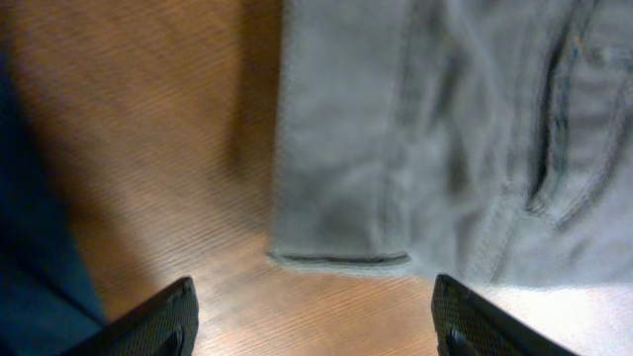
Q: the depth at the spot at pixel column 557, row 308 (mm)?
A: ~170mm
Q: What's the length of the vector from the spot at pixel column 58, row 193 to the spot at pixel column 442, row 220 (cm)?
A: ~14.5cm
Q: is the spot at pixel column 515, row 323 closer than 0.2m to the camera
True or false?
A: true
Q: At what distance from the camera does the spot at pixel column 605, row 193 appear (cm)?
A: ~14.1cm
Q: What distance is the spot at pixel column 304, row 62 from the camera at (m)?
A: ~0.105m
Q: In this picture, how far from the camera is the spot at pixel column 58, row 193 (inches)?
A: ~4.4in
